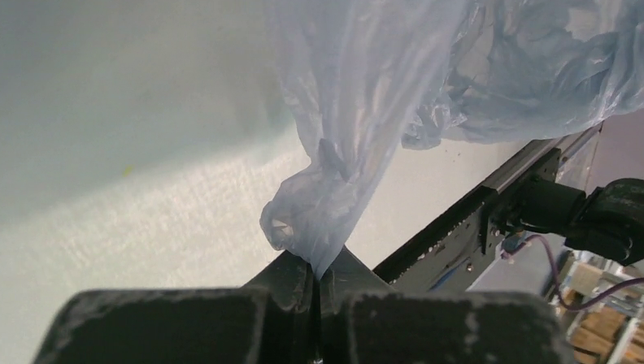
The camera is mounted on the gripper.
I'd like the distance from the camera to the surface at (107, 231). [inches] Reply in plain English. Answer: In this image, the depth of the surface at (107, 231) is roughly 6.2 in.
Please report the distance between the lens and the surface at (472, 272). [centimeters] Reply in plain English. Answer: The surface at (472, 272) sits 43.8 cm from the camera.
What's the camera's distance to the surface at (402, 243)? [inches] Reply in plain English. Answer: The camera is separated from the surface at (402, 243) by 12.6 in.
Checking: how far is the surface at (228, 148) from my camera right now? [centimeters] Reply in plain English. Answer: The range from the camera to the surface at (228, 148) is 18.2 cm.
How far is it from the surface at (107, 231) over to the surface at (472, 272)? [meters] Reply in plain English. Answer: The surface at (107, 231) and the surface at (472, 272) sit about 0.413 m from each other.
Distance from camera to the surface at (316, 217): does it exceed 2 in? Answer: Yes.
